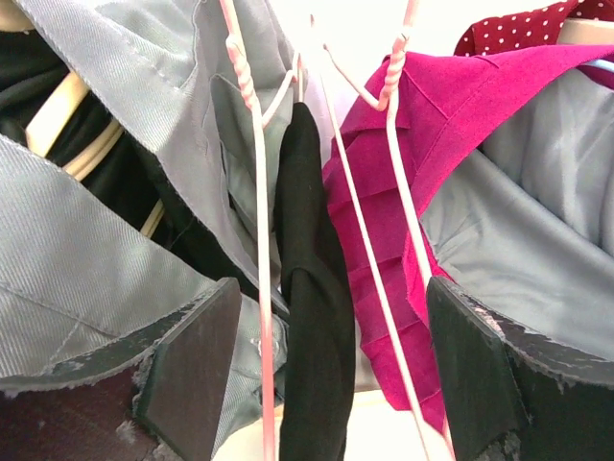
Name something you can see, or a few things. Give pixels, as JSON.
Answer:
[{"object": "pink wire hanger", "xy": [260, 250]}]

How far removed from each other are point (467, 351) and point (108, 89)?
14.6 cm

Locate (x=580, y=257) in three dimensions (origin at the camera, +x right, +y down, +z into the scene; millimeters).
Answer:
(192, 19, 274)

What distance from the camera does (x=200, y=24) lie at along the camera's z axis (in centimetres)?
23.1

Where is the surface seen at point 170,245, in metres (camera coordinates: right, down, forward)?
(-0.080, 0.009, 0.250)

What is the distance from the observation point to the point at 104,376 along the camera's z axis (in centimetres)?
6.8

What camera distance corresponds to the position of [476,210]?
321 millimetres

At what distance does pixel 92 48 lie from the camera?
0.494 feet

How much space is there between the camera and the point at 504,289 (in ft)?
0.997

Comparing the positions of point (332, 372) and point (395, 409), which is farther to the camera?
point (395, 409)

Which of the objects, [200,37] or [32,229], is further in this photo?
[200,37]

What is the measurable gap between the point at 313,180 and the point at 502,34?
181mm

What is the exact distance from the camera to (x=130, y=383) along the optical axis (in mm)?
72

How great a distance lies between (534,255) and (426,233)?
8.2cm

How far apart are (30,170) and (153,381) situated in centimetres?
9.1

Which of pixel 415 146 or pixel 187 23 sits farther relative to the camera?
pixel 415 146

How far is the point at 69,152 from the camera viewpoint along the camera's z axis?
0.587 ft

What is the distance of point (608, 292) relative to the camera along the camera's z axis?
0.881 ft
